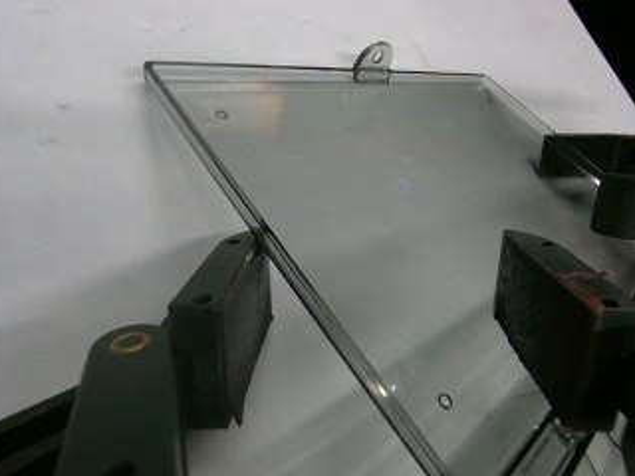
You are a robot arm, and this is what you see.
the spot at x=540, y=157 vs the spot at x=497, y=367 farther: The spot at x=540, y=157
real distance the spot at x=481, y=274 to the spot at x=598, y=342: 3.9 inches
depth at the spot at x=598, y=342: 2.5 inches
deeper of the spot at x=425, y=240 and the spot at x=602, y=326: The spot at x=425, y=240
